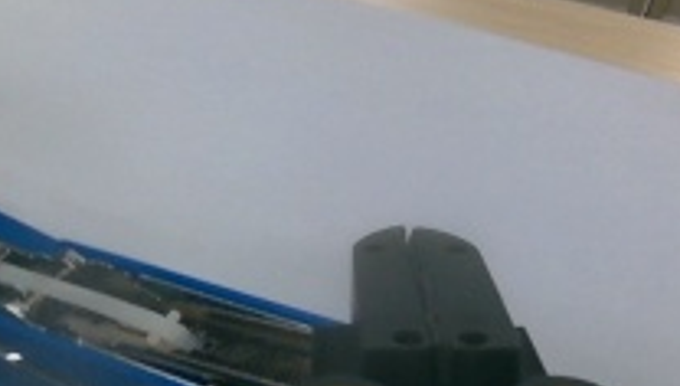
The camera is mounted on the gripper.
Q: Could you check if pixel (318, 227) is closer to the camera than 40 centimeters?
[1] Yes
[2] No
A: [1] Yes
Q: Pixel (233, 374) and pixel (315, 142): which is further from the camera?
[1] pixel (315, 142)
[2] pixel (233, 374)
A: [1] pixel (315, 142)
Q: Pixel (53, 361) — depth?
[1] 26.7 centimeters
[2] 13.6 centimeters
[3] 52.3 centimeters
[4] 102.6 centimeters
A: [2] 13.6 centimeters
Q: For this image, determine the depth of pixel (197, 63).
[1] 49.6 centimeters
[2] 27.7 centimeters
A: [2] 27.7 centimeters
